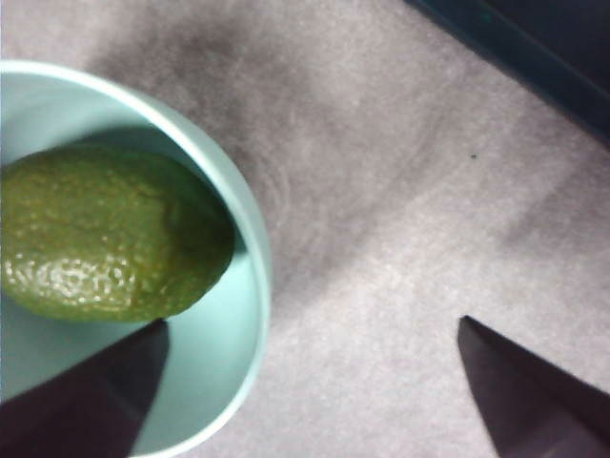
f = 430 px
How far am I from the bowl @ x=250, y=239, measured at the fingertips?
About 0.038 m.
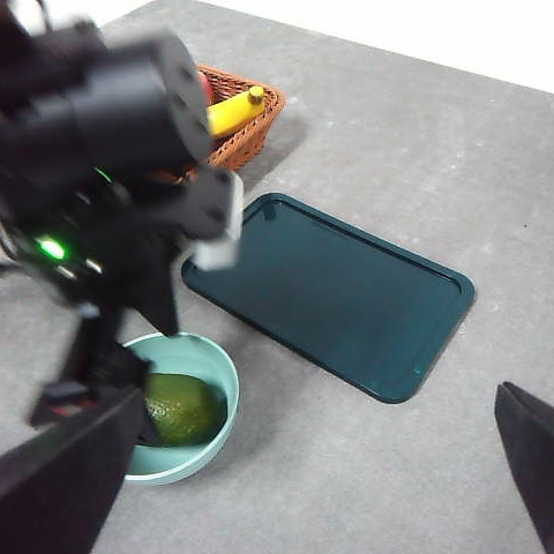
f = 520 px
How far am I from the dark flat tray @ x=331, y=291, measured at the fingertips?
About 0.394 m.
